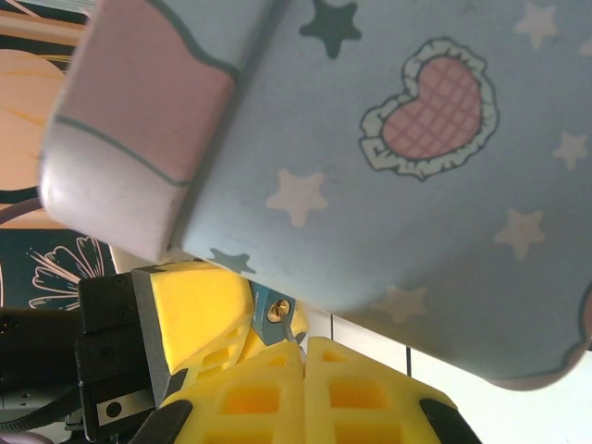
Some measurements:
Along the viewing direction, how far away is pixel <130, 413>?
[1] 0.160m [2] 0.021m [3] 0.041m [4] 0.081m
[1]
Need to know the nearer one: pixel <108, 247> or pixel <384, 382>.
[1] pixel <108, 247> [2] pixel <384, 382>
[2]
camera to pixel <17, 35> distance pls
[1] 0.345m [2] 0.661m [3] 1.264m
[2]
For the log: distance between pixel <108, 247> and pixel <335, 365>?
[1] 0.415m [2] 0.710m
[2]
